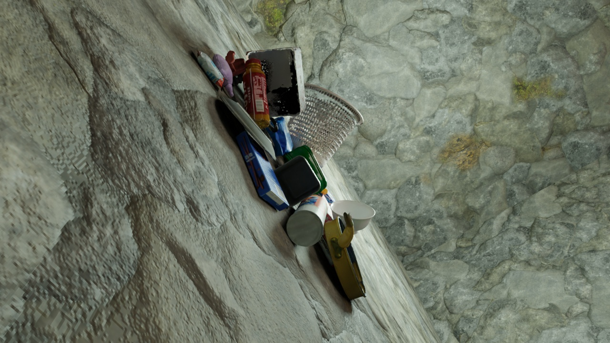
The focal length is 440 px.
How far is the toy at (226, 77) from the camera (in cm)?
104.3
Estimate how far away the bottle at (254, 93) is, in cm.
106.2
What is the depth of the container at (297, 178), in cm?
100.1
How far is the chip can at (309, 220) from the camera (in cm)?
93.4
